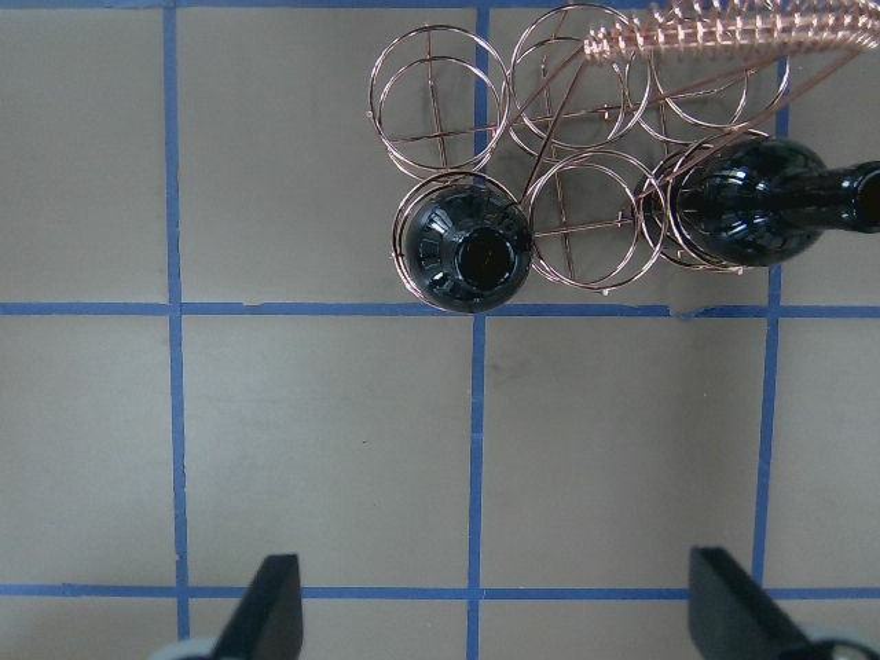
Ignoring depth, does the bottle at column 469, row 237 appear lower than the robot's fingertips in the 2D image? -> no
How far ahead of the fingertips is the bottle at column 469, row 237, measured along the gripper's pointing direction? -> 10.0 centimeters
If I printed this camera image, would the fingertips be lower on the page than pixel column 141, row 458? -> yes
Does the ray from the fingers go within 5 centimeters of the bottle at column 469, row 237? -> no
